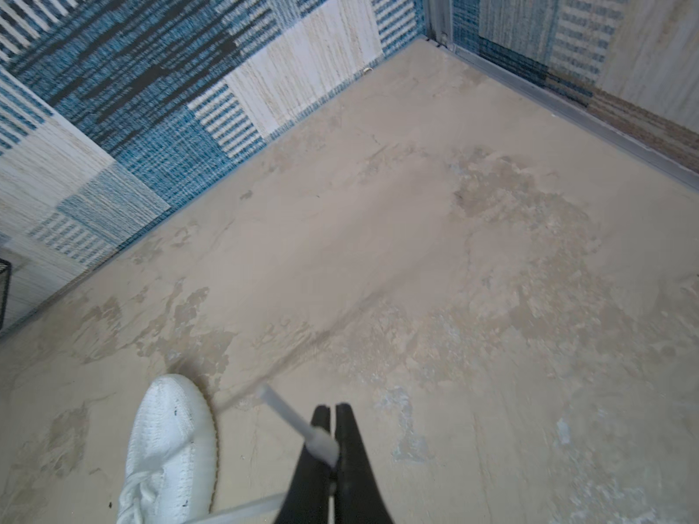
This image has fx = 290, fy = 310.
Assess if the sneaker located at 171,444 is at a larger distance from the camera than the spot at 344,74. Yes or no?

No

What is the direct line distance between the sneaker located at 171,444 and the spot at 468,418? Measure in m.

Around 0.281 m, point to point.

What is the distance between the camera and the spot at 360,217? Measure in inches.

14.7 in from the camera.

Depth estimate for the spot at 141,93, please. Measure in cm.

Approximately 40.8 cm.

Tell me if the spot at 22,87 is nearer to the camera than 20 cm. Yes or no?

No

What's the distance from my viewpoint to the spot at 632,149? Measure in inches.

Looks like 12.0 in.

